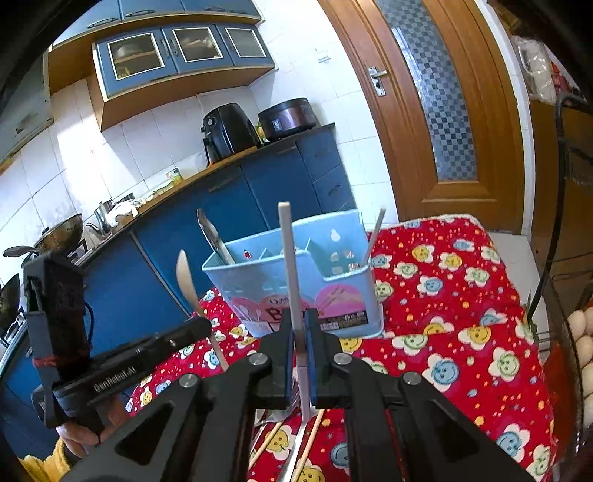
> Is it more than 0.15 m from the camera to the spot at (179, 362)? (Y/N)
Y
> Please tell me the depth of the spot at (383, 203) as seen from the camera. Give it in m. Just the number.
1.410
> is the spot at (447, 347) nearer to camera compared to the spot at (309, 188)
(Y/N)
Y
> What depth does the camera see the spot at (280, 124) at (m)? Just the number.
1.100
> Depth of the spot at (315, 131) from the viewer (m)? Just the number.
1.121
